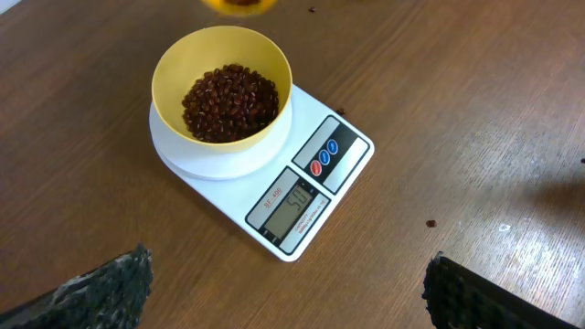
What distance separates the scale at <273, 215> from the camera?
Close to 28.3 cm.
left or right to line up w/ the scale at <273, 215>?
Should be left.
